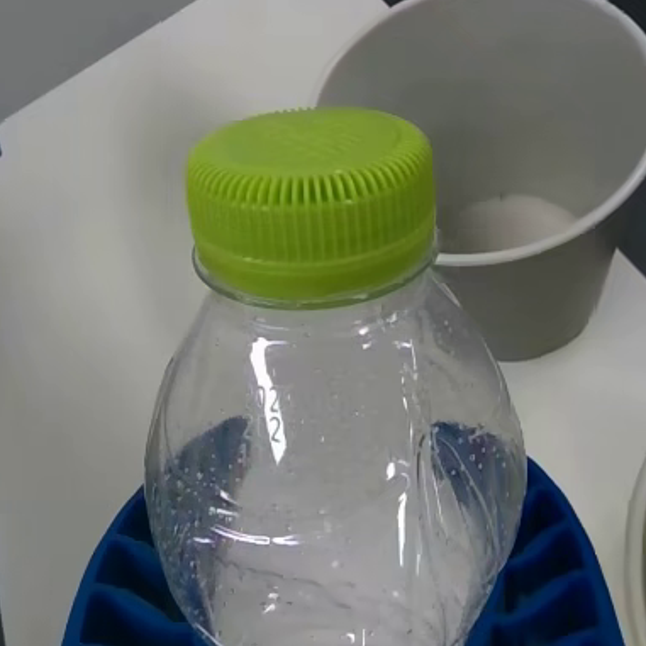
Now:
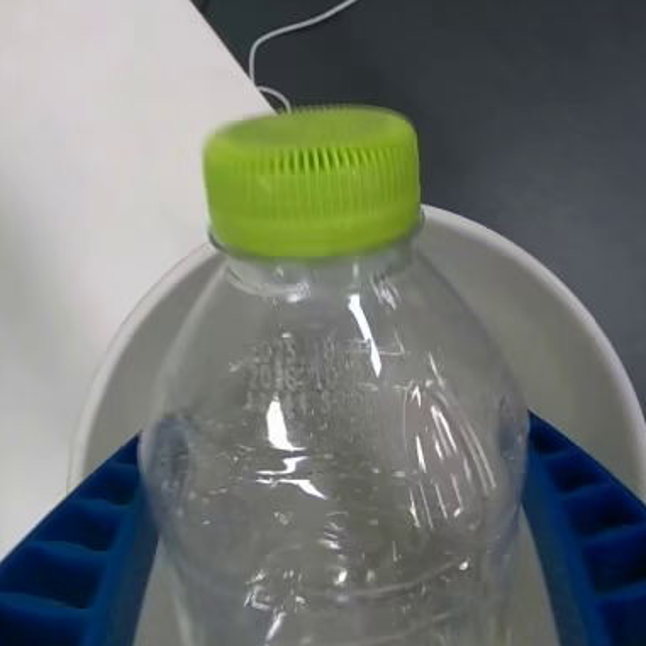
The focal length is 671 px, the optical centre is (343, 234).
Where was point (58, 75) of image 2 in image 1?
[285, 49]
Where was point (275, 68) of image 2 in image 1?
hidden
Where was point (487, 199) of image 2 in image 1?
[642, 234]
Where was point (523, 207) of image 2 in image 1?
out of view
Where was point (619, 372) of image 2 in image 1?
out of view
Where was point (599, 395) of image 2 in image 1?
[637, 67]
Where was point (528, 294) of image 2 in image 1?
[592, 25]
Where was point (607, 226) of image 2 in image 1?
out of view
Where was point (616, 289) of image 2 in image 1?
out of view
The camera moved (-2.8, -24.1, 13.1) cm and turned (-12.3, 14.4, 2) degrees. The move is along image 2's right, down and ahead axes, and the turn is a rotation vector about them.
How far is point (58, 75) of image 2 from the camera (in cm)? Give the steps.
Same point in image 1: (285, 49)
Lens distortion: small
Without the rotation = (285, 49) rotated by (12.3, -14.4, -2) degrees = (82, -131)
Parallax in y = -131 - 75 = -206 px
Pixels from centre = -131 - 234 = -365 px
Depth = (focal length * move down - pixels from centre * move ahead) / parallax = (671 * (-24.1) - (-365) * 13.1) / (-206) = (-16171.1 - (-4781.5)) / (-206) = -11389.6 / (-206) = 55.3 cm
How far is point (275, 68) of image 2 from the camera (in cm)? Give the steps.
Same point in image 1: hidden, so can't triangulate
Estimated depth: about 138.4 cm
